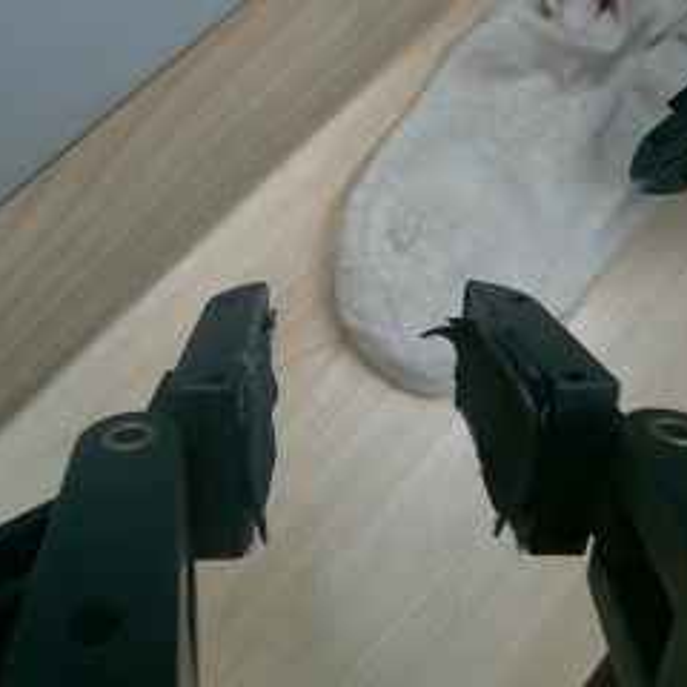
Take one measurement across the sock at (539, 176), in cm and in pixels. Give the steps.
Actual size ~ 8.5 cm
Endpoints: (425, 91), (627, 242)
Apparent size = sqrt((627 - 425)**2 + (242 - 91)**2) = 252 px
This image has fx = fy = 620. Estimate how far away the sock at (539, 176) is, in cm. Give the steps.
Distance from the camera = focal length * actual size / apparent size = 620 * 8.5 / 252 = 20.9 cm
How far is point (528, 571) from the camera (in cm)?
18.6
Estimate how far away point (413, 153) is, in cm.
19.6
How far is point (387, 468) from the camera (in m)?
0.18
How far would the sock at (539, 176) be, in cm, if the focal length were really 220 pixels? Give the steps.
Distance from the camera = focal length * actual size / apparent size = 220 * 8.5 / 252 = 7.4 cm
